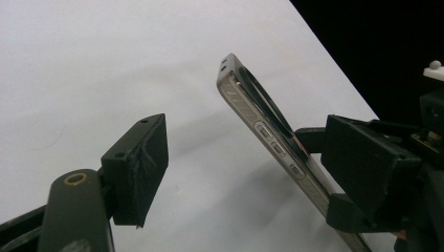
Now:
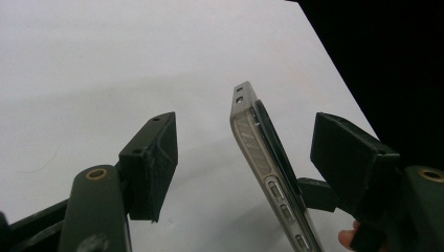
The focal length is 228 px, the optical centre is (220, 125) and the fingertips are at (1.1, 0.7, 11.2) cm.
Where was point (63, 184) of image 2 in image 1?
[72, 158]
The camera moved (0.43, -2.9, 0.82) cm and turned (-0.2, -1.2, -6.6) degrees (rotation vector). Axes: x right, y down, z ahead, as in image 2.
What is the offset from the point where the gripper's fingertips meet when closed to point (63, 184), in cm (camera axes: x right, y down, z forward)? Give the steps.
Same point in image 1: (72, 158)
Lens distortion: small
Without the rotation = (72, 158) rotated by (0.2, 1.2, 6.6) degrees = (76, 140)
Shift in y = 140 − 184 = -44 px
Pixels from centre = 140 − 125 = 15 px
Depth = (focal length × move down − pixels from centre × move ahead) / shift = (228 × (-2.9) − 15 × 0.82) / (-44) = (-661.2 − 12.3) / (-44) = -673.5 / (-44) = 15.3 cm
Right of the camera ≈ -10.7 cm
Down from the camera ≈ 4.0 cm
From the fingertips = (right, down, depth) − fingertips = (-10.7, 4.0, 15.3) − (1.1, 0.7, 11.2) = (-11.8, 3.3, 4.1) cm
Between the fingers? no
